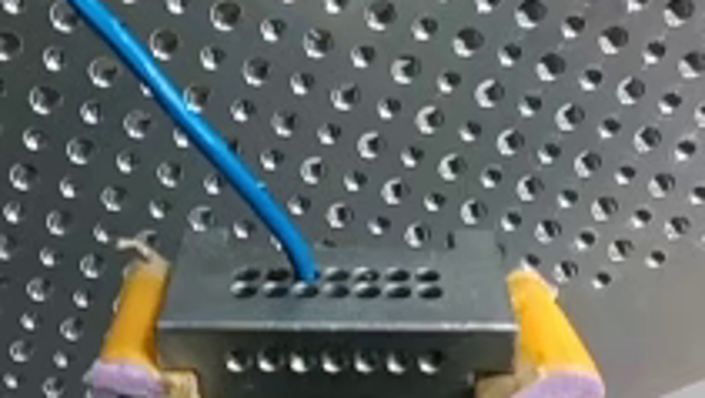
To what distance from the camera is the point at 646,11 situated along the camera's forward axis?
0.987 feet

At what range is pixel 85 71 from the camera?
290 mm

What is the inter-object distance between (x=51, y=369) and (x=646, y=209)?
0.698 ft

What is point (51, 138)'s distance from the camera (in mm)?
301

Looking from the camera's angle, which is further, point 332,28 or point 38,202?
point 38,202

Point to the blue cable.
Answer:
[95,8]

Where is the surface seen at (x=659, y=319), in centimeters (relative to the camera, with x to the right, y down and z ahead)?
(11.2, 4.4, 37.4)

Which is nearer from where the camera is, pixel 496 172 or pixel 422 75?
pixel 422 75

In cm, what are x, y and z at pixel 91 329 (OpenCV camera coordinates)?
(-9.0, 4.5, 34.6)

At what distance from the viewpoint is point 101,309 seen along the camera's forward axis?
0.341m

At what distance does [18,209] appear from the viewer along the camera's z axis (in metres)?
0.319

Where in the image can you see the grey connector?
(332, 316)

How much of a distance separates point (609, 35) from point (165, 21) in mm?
135

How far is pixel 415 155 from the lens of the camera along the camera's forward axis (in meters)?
0.325

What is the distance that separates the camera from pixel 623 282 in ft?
1.188

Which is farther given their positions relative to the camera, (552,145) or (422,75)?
(552,145)

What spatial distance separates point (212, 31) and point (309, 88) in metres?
0.035

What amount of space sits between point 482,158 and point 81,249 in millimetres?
133

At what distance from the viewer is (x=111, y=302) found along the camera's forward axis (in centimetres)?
34.1
